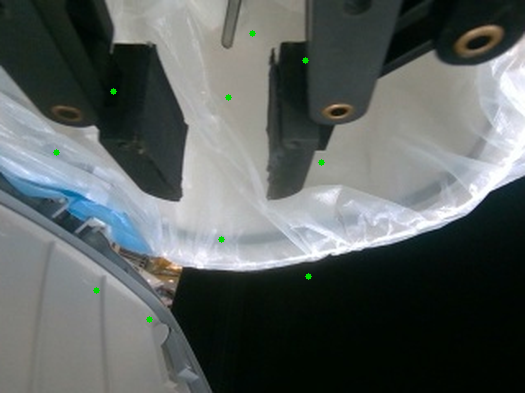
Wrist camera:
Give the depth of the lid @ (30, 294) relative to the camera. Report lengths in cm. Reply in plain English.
Looking through the camera, the lid @ (30, 294) is about 13.8 centimetres away.
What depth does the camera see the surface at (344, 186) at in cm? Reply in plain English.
The range from the camera to the surface at (344, 186) is 19.7 centimetres.
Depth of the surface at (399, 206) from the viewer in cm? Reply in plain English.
The range from the camera to the surface at (399, 206) is 17.7 centimetres.
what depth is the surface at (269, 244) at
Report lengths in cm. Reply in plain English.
The surface at (269, 244) appears at a camera distance of 21.2 centimetres.
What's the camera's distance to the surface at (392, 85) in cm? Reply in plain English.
In this image, the depth of the surface at (392, 85) is roughly 22.5 centimetres.
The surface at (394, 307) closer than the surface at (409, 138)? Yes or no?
No
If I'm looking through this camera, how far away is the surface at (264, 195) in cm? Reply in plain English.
The surface at (264, 195) appears at a camera distance of 21.9 centimetres.
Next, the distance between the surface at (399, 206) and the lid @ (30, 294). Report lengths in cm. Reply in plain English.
Measured point to point, the surface at (399, 206) and the lid @ (30, 294) are 16.7 centimetres apart.
